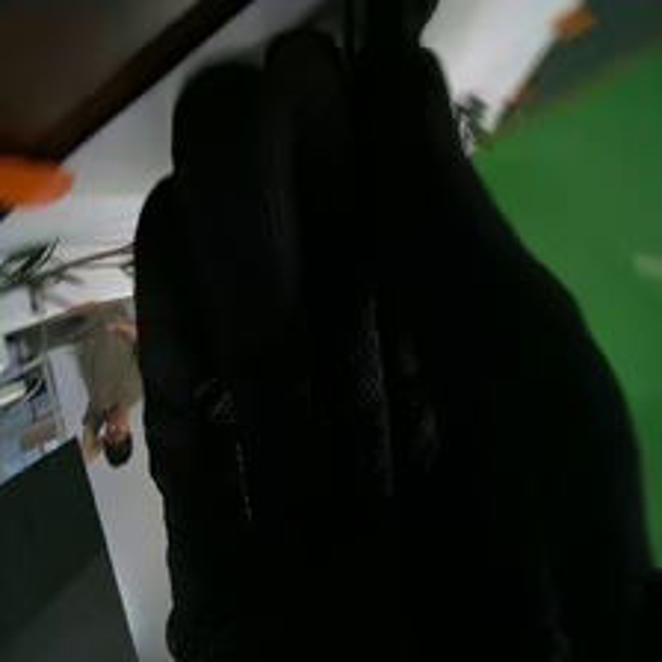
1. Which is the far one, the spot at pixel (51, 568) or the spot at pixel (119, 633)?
The spot at pixel (119, 633) sits farther back.
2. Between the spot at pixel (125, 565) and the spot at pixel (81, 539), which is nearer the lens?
Pretty sure it's the spot at pixel (81, 539).
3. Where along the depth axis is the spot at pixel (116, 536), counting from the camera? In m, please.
It's about 2.92 m away.
